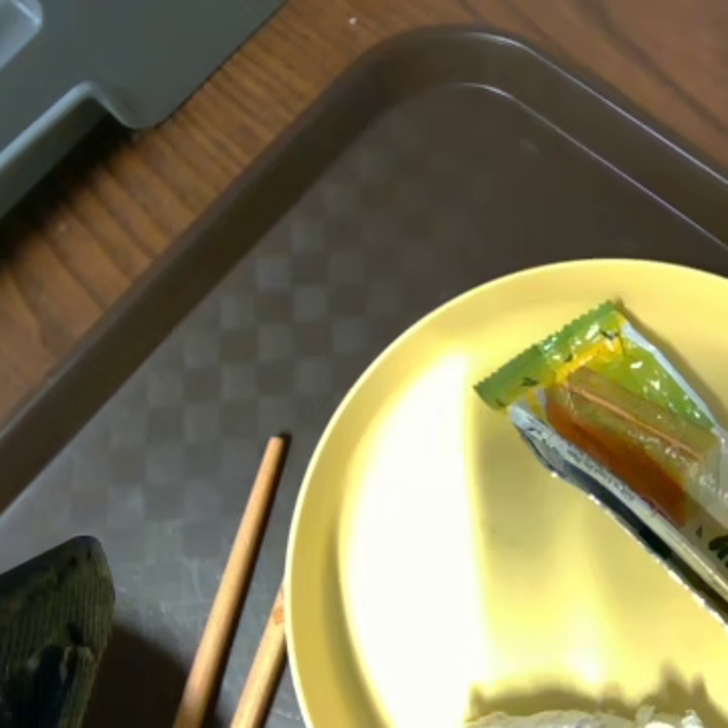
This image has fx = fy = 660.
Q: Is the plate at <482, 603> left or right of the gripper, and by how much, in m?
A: Right: 0.016 metres.
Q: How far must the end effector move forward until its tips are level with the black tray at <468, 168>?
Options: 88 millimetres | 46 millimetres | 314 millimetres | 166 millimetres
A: 166 millimetres
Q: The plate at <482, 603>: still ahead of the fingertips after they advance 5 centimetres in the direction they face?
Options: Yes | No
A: Yes
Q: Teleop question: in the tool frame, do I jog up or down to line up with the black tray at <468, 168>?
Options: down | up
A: up
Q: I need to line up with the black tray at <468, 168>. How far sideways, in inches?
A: Right: 0.6 inches.
